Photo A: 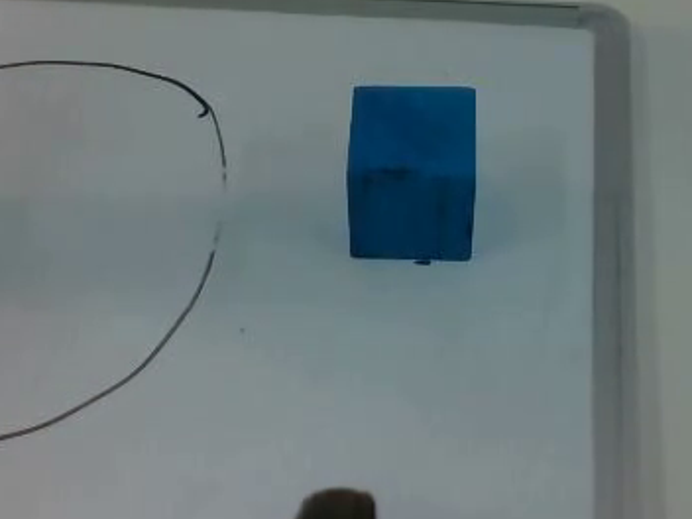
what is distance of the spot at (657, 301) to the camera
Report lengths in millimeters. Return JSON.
{"result_mm": 464}
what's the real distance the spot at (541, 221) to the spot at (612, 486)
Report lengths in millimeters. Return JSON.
{"result_mm": 126}
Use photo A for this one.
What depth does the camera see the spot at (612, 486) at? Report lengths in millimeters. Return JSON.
{"result_mm": 410}
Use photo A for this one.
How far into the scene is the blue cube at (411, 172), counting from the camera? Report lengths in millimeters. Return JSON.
{"result_mm": 444}
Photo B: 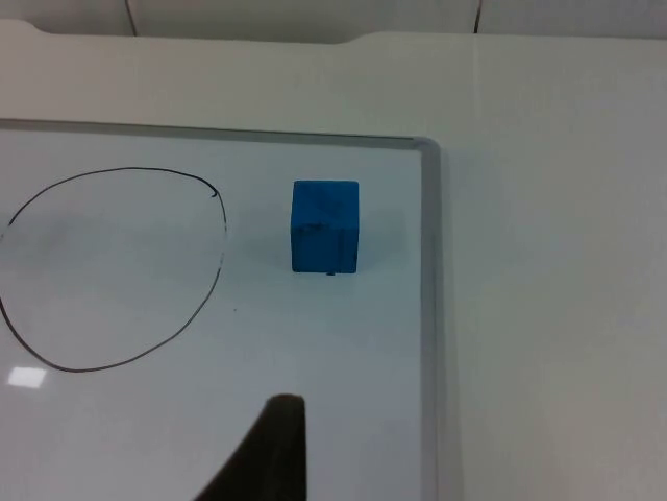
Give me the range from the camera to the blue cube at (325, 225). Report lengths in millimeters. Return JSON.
{"result_mm": 446}
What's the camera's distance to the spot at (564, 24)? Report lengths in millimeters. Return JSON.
{"result_mm": 726}
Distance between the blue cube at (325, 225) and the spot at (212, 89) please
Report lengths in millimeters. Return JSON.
{"result_mm": 283}
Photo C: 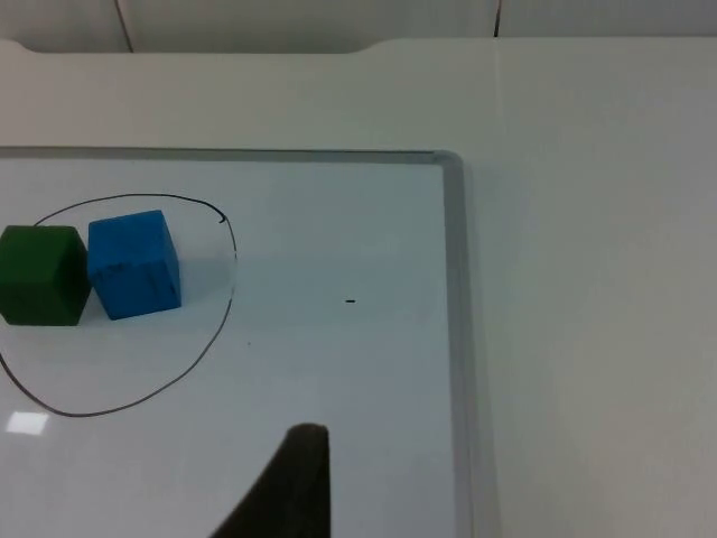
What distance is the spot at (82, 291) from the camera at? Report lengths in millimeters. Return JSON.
{"result_mm": 479}
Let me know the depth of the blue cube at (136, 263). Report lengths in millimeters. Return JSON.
{"result_mm": 442}
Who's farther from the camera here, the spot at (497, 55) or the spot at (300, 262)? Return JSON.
{"result": "spot at (497, 55)"}
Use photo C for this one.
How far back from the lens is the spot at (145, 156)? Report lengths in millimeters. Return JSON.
{"result_mm": 601}
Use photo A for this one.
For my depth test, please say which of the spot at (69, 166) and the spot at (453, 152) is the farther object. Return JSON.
{"result": "spot at (69, 166)"}
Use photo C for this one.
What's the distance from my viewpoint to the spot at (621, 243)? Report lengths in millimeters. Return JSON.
{"result_mm": 514}
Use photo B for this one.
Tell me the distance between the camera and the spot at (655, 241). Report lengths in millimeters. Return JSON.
{"result_mm": 504}
